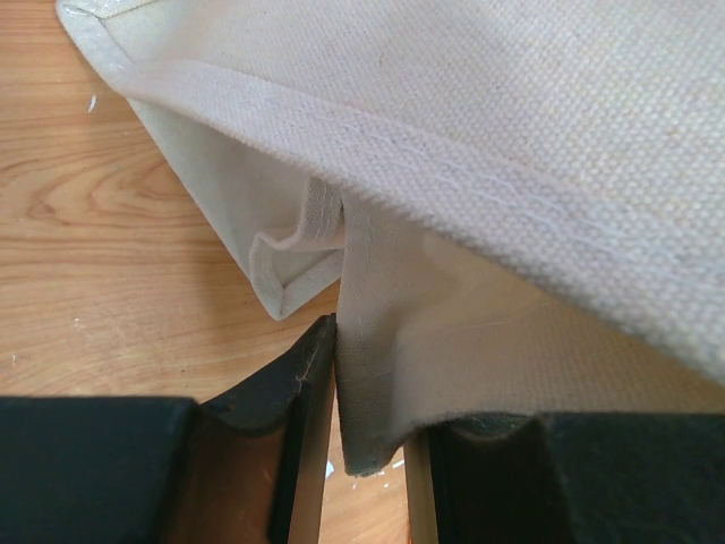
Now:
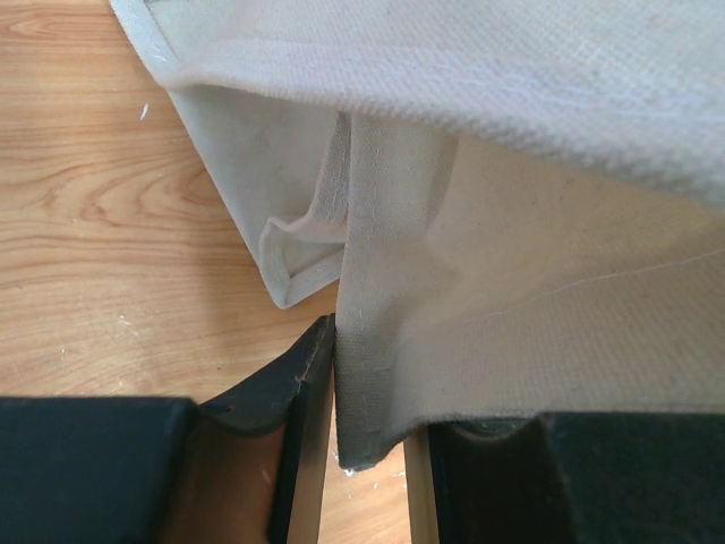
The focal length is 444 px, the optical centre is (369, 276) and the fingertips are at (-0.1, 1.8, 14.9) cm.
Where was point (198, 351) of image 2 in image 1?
[161, 353]
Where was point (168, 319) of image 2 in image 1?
[127, 320]
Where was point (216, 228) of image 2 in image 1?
[176, 224]
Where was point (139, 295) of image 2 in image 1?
[95, 296]
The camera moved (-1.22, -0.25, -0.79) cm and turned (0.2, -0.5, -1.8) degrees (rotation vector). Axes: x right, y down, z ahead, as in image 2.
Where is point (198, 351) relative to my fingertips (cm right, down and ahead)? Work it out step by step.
Same point in image 1: (161, 353)
Lens distortion: small
With the camera's turn undone = (161, 353) rotated by (-0.2, 0.5, 1.8) degrees = (163, 348)
Parallax in x = 163 − 198 = -35 px
Pixels from centre = 163 − 369 = -206 px
Depth = (focal length × move right − pixels from centre × move ahead) ÷ parallax = (444 × (-1.22) − (-206) × (-0.79)) ÷ (-35) = (-541.68 − 162.74) ÷ (-35) = -704.42 ÷ (-35) = 20.1 cm
Right of the camera = (x − centre x) × depth ÷ focal length = (198 − 369) × 20.1 ÷ 444 = -7.7 cm
Down from the camera = (y − centre y) × depth ÷ focal length = (351 − 276) × 20.1 ÷ 444 = 3.4 cm
Offset = (right, down, depth) − fingertips = (-7.7, 3.4, 20.1) − (-0.1, 1.8, 14.9) = (-7.6, 1.6, 5.2) cm
Between the fingers? no
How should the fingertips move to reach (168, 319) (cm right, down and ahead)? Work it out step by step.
Same point in image 1: (127, 320)
Lens distortion: small
With the camera's turn undone = (127, 320) rotated by (-0.2, 0.5, 1.8) degrees = (131, 314)
Parallax in x = 131 − 168 = -37 px
Pixels from centre = 131 − 369 = -238 px
Depth = (focal length × move right − pixels from centre × move ahead) ÷ parallax = (444 × (-1.22) − (-238) × (-0.79)) ÷ (-37) = (-541.68 − 188.02) ÷ (-37) = -729.7 ÷ (-37) = 19.7 cm
Right of the camera = (x − centre x) × depth ÷ focal length = (168 − 369) × 19.7 ÷ 444 = -8.9 cm
Down from the camera = (y − centre y) × depth ÷ focal length = (319 − 276) × 19.7 ÷ 444 = 1.9 cm
Offset = (right, down, depth) − fingertips = (-8.9, 1.9, 19.7) − (-0.1, 1.8, 14.9) = (-8.8, 0.1, 4.8) cm
Between the fingers? no
